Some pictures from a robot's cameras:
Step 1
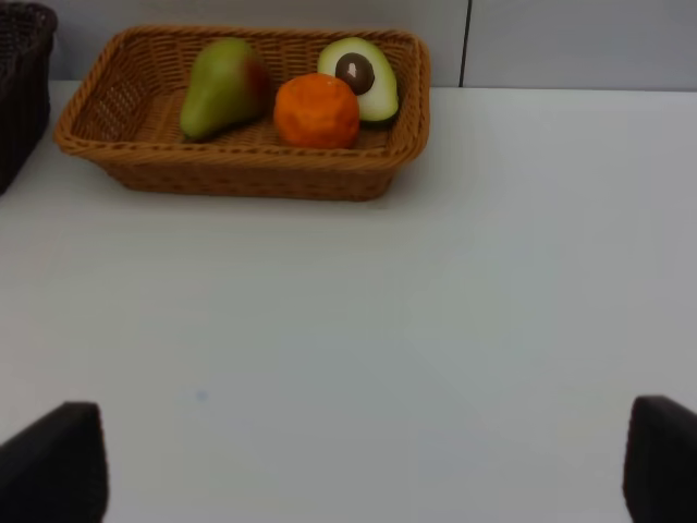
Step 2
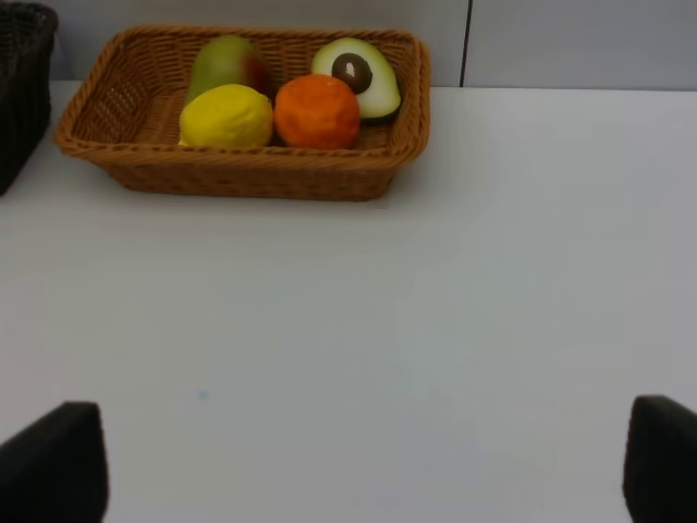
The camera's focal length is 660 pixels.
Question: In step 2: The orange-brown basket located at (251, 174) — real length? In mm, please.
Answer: About 297 millimeters

